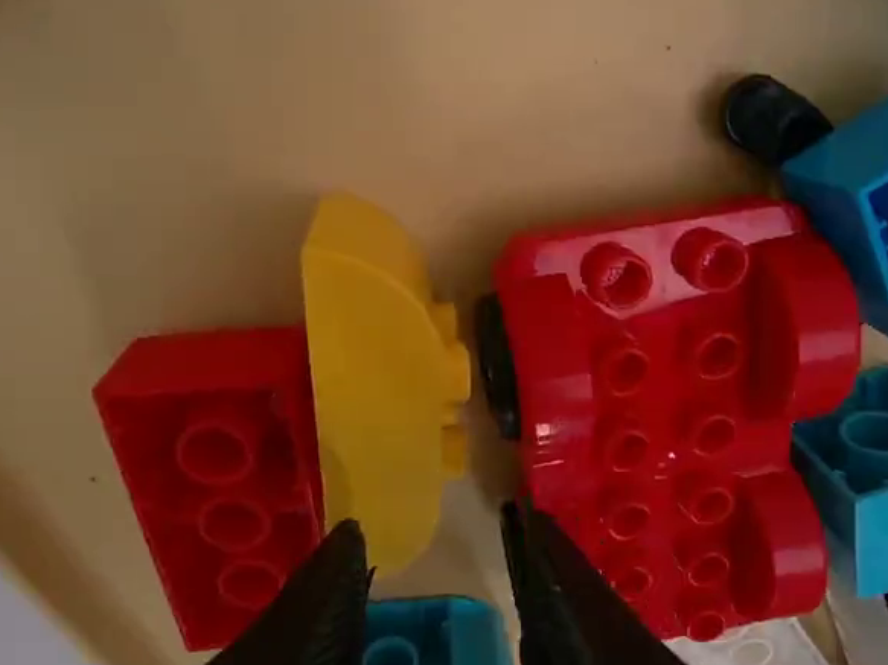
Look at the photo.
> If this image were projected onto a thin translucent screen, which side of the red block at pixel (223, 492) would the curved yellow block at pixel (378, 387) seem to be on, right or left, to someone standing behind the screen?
Left.
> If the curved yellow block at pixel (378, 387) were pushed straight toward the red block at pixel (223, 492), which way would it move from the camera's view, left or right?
Left.
